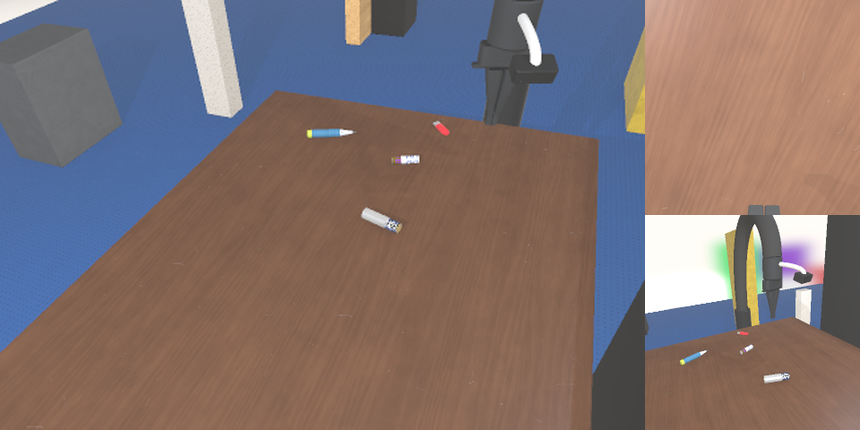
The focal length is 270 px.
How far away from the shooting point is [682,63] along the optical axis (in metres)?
0.22

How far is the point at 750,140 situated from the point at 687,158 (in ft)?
0.20

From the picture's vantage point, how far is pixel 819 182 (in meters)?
0.25

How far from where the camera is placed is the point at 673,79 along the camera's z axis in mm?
223

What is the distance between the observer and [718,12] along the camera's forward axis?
206mm

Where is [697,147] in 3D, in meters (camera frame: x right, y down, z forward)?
(-0.048, 0.035, 0.242)

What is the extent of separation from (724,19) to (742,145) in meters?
0.11

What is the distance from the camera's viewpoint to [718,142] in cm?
24.0

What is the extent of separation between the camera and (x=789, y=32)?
0.688 feet

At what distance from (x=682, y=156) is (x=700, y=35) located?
0.11 meters

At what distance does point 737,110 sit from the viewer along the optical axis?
0.23 metres

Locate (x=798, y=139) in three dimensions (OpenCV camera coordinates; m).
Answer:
(0.040, 0.028, 0.238)

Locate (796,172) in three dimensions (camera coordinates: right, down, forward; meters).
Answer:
(0.040, 0.059, 0.249)

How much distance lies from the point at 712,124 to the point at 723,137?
15 mm

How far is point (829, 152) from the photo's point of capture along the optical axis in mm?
242

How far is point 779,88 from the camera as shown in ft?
0.73

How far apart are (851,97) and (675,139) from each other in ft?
0.51
